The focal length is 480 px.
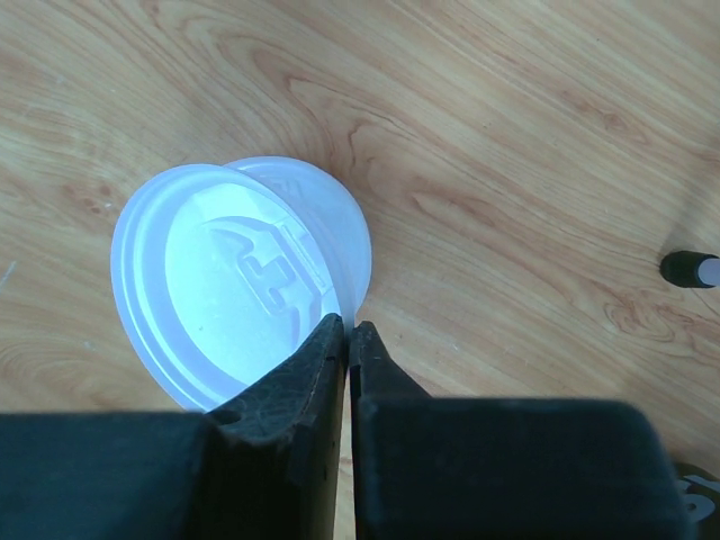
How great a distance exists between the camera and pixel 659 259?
0.858 ft

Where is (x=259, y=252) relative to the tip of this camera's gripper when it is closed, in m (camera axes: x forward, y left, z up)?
(0.005, 0.028, 0.023)

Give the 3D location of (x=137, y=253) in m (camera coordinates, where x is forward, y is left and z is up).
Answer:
(0.165, 0.075, 0.006)

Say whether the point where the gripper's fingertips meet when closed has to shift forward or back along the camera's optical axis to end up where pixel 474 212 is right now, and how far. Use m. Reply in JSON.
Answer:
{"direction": "forward", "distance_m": 0.105}

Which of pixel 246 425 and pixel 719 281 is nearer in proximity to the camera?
pixel 246 425

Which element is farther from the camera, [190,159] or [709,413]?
[709,413]

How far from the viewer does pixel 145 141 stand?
243 millimetres

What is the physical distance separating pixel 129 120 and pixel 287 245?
147mm

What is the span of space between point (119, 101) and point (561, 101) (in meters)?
0.223

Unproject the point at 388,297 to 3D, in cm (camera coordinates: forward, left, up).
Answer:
(26.2, -1.6, -1.5)

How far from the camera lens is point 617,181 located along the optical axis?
0.830 ft

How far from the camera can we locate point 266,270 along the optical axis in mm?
155

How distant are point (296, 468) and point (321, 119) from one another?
0.678ft

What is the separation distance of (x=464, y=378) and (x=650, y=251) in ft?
0.407

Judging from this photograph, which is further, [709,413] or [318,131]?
[709,413]

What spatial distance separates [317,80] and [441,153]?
72 millimetres

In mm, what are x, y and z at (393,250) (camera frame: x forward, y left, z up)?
(257, -18, 11)

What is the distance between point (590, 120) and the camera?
246 mm

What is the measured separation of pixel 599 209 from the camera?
25.5cm

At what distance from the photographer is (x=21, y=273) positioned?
0.837 feet

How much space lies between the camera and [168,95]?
239 mm

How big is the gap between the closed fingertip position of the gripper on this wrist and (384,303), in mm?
114

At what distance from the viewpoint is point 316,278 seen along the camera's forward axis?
14.8 cm

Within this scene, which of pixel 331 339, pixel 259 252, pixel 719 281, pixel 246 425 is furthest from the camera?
pixel 719 281

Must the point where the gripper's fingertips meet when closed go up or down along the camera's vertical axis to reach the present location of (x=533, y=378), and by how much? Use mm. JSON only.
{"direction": "down", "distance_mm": 45}

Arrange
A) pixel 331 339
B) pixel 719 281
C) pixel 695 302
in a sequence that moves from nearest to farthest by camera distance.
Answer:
pixel 331 339
pixel 719 281
pixel 695 302

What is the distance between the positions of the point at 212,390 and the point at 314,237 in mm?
74
